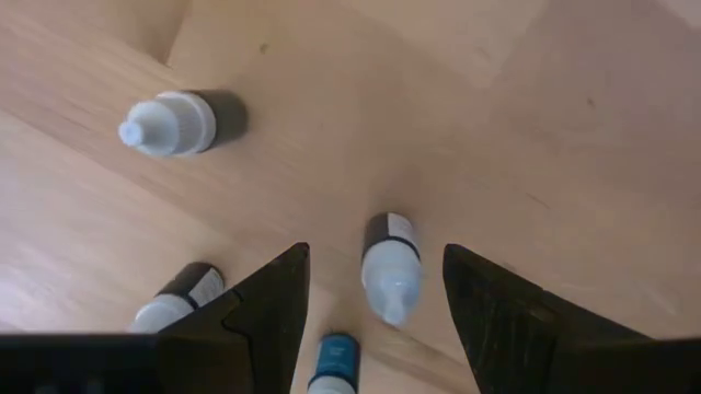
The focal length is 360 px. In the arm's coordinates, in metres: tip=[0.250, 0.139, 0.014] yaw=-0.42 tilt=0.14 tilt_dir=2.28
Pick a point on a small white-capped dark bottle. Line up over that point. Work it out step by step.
Small white-capped dark bottle: pixel (390, 266)
Where the gripper would land: (383, 257)
Offset right in the picture ≈ 0.002 m
Offset up in the picture ≈ 0.000 m
Picture right, in the arm's axes = (cos(yaw), sin(yaw)) = (cos(-0.42), sin(-0.42)) = (0.913, -0.408)
Picture up, in the arm's axes = (-sin(yaw), cos(yaw)) = (0.408, 0.913)
Move = offset right * picture right + offset up * picture up = 0.002 * (0.913, -0.408) + 0.000 * (0.408, 0.913) = (0.002, -0.001) m
New position = tip + move = (0.250, 0.139) + (0.002, -0.001) = (0.252, 0.138) m
Distance to move = sqrt(0.002^2 + (-0.001)^2) = 0.002 m
Already lined up (within 0.02 m)? 0.002 < 0.02, so yes
